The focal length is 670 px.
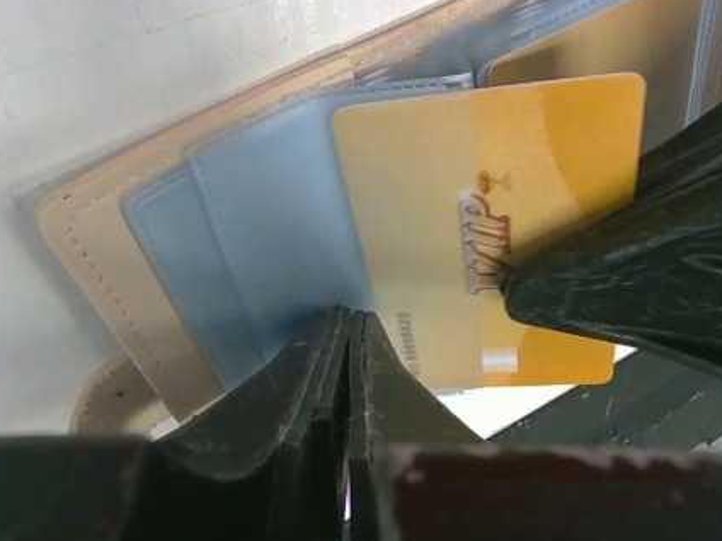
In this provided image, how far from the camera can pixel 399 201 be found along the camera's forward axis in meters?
0.126

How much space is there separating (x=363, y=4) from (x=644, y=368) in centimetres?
21.2

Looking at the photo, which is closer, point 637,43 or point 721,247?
point 721,247

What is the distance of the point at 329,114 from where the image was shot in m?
0.115

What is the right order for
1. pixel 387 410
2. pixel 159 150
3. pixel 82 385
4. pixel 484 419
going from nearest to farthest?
pixel 387 410 < pixel 159 150 < pixel 82 385 < pixel 484 419

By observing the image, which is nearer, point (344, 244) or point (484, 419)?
point (344, 244)

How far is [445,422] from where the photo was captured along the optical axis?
0.084m

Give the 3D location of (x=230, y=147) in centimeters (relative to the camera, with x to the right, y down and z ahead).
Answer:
(-2.2, -2.1, 11.3)

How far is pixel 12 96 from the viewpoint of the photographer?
0.309ft

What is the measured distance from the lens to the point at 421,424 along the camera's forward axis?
0.082 metres

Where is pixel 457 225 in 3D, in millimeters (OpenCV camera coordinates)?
(19, -9, 129)

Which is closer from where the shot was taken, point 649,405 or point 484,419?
point 484,419

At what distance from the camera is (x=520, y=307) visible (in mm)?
136

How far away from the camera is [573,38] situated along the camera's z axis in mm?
130

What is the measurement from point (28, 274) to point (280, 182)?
4.5cm

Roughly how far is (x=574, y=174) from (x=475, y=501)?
0.098 meters

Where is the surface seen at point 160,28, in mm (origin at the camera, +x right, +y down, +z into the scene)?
(-30, -36, 99)

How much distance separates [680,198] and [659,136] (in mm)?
54

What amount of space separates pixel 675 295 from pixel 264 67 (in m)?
0.088

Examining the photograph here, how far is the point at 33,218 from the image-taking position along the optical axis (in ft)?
0.348

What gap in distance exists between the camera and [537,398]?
237mm

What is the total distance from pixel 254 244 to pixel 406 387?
1.73 inches

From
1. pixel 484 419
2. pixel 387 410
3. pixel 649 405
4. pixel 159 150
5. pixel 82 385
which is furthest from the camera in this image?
pixel 649 405
